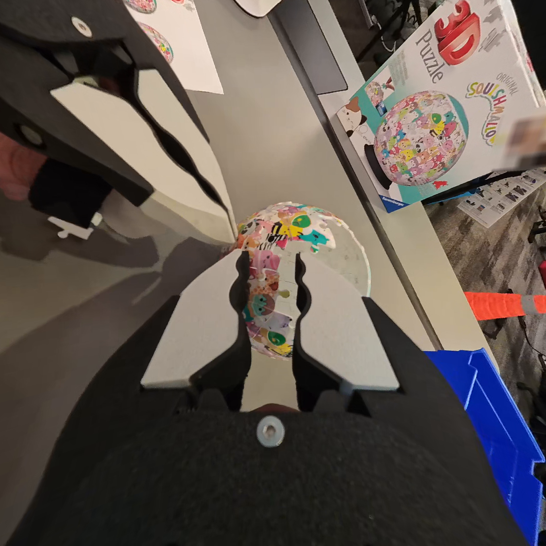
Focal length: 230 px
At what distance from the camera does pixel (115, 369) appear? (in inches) The camera is 2.5 inches from pixel (115, 369).
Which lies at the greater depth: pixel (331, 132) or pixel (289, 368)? That's pixel (331, 132).
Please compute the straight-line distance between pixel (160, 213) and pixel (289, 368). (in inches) ~8.7 inches
